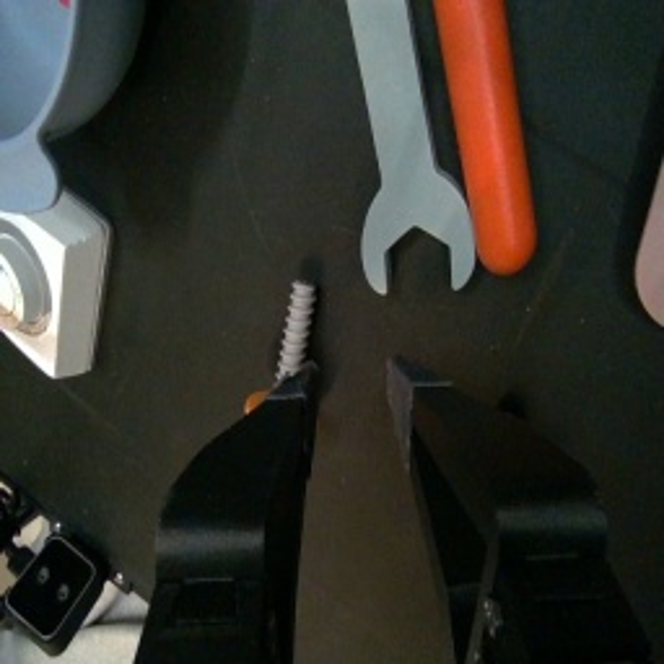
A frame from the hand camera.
Need depth of the table at 182,79 from the camera.
[A] 12.6 cm
[B] 18.6 cm

[B] 18.6 cm

how about the spot at 35,577, is it farther than 70 cm from the camera
[A] Yes
[B] No

[B] No

How far is the spot at 488,245 from me, looking through this camera?
[A] 14.6 cm
[B] 4.7 cm
[C] 2.7 cm
[D] 8.3 cm

[A] 14.6 cm

Check whether the distance from the camera to the spot at 431,97 is below 10 cm.
[A] No
[B] Yes

[A] No

What's the distance from my viewpoint to the spot at 81,105?
[A] 77.6 cm
[B] 15.8 cm
[C] 45.6 cm
[D] 26.8 cm

[B] 15.8 cm

Estimate the true distance between the table at 182,79 and the spot at 118,460.
[A] 20.3 cm
[B] 10.2 cm

[A] 20.3 cm

What's the camera's distance to the spot at 608,130?
[A] 13.5 cm
[B] 19.6 cm

[A] 13.5 cm

